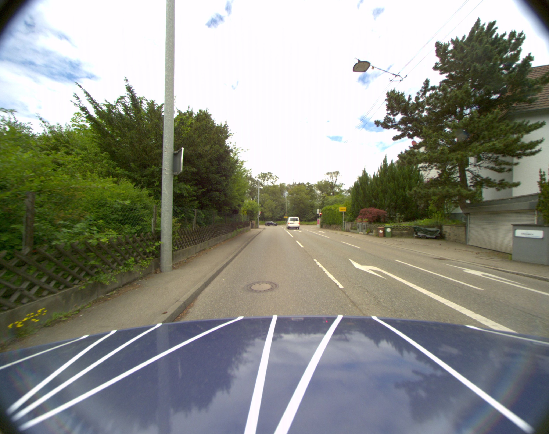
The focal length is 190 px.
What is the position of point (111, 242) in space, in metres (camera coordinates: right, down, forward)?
(-3.36, 0.48, 3.93)

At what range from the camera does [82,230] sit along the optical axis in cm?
314

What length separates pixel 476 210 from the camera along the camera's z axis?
10.7 m

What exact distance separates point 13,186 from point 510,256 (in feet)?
44.9

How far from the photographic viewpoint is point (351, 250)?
10.1m

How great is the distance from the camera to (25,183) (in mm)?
2706

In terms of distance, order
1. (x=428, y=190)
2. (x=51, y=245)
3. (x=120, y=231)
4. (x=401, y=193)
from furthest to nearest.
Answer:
(x=401, y=193) > (x=428, y=190) > (x=120, y=231) > (x=51, y=245)

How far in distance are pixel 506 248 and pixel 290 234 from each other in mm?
14238

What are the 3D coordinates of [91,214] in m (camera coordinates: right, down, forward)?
(-4.24, -0.10, 4.45)

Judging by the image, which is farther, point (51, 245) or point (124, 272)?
point (124, 272)

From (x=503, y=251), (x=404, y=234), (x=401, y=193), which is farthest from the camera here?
(x=401, y=193)

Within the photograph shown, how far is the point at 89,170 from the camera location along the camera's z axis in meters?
5.61

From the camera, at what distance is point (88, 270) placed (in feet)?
10.3

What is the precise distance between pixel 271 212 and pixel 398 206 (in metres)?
50.7

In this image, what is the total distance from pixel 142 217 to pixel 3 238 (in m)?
2.39

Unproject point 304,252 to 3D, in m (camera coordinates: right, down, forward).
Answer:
(1.40, 1.62, 9.35)

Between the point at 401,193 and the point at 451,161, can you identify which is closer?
the point at 451,161

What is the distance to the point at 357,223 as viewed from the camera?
857 inches

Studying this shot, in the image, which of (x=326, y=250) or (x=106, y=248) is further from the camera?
(x=326, y=250)

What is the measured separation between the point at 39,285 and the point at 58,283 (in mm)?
215

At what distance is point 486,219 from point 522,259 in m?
4.13

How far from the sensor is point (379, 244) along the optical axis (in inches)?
545

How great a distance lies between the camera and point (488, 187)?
10.8 meters
